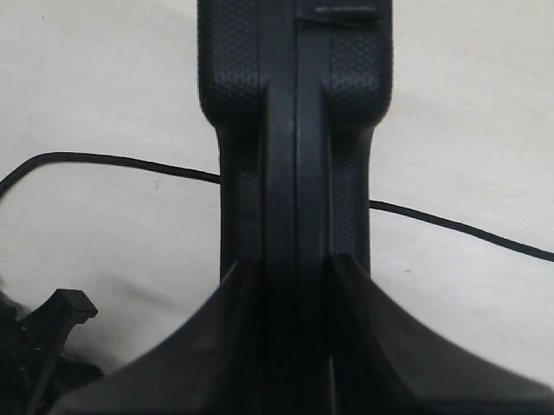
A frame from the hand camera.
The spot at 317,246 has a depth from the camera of 0.110 m.
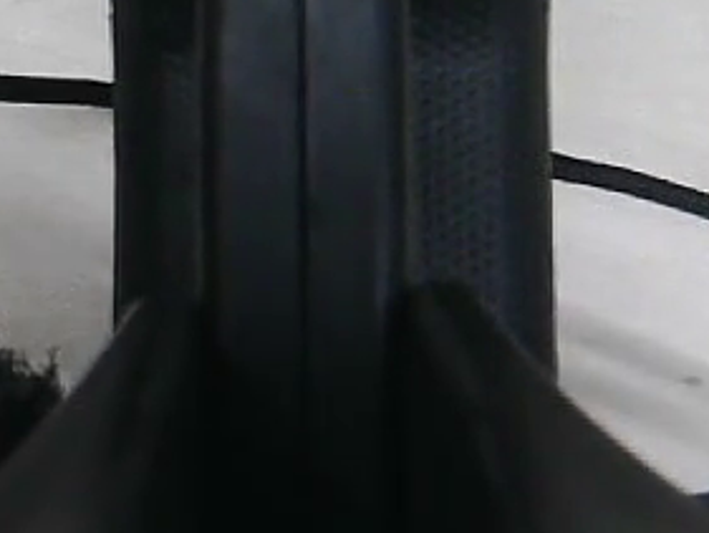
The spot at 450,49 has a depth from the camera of 0.133 m.
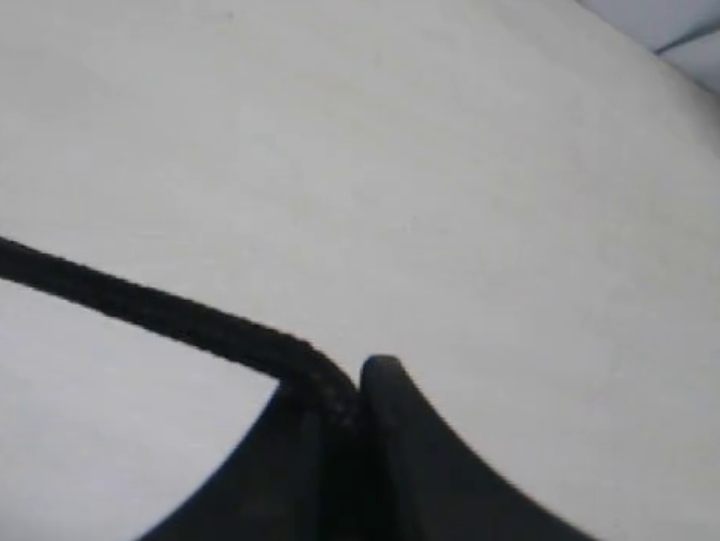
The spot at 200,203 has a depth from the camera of 0.384 m.
